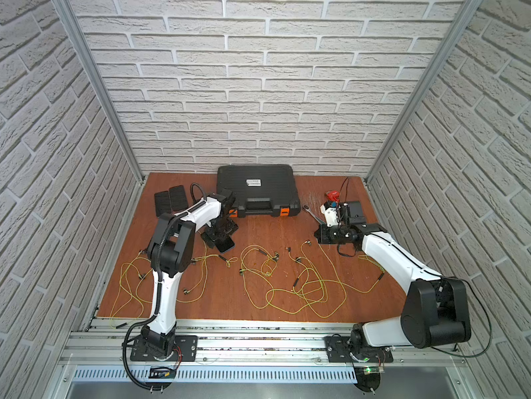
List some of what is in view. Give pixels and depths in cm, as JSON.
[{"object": "black plastic tool case", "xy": [254, 187], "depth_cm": 109.9}, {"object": "black smartphone", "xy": [178, 201], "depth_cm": 115.1}, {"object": "purple-edged smartphone", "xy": [162, 200], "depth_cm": 113.2}]
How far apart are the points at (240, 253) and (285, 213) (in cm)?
26.3
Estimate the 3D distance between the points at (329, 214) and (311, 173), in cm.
46.9
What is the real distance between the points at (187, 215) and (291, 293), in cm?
49.6
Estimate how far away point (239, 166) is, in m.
1.198
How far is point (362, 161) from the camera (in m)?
1.199
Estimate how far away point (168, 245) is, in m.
0.584
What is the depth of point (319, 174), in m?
1.268
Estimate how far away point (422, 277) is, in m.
0.466
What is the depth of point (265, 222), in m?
1.067
